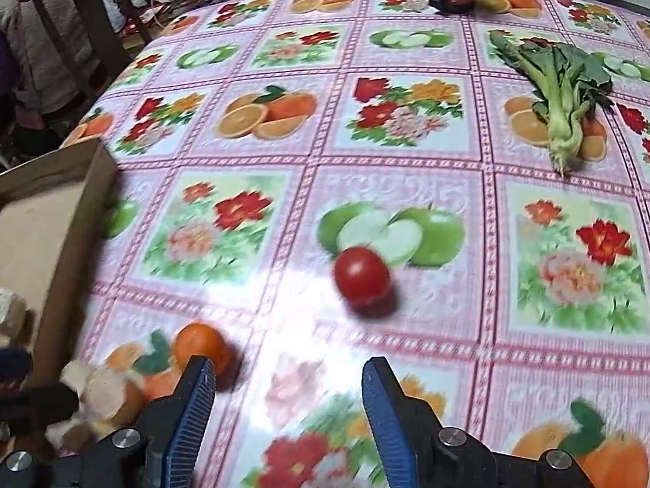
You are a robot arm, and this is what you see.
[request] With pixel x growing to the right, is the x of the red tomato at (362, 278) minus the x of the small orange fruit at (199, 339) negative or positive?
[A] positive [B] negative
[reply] A
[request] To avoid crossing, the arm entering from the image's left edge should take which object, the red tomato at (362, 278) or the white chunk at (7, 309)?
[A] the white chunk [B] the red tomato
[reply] A
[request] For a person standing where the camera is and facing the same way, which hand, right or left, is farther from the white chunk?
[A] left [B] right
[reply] B
